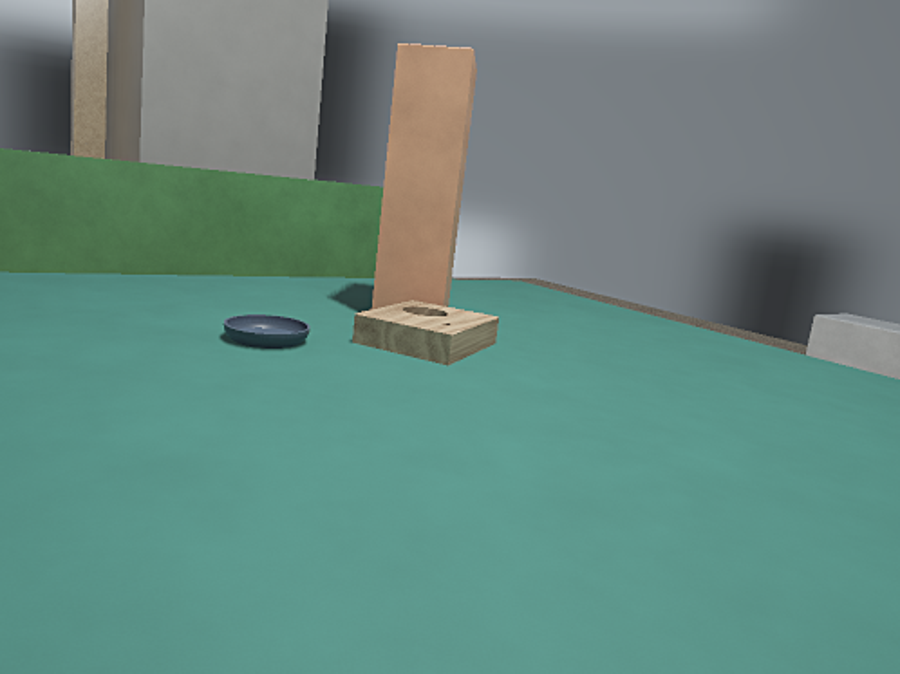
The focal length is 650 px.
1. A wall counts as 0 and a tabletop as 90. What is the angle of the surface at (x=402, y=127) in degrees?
0°.
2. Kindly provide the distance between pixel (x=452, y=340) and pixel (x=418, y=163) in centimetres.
18.5 centimetres.
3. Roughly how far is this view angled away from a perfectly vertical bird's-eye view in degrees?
77°.
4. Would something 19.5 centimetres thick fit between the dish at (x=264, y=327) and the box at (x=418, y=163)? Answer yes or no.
No.
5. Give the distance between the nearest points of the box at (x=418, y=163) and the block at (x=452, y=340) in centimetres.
0.5 centimetres.
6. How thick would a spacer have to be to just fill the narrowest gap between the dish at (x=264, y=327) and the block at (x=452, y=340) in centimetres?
3.4 centimetres.
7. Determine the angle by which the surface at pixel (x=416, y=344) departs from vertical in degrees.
0°.
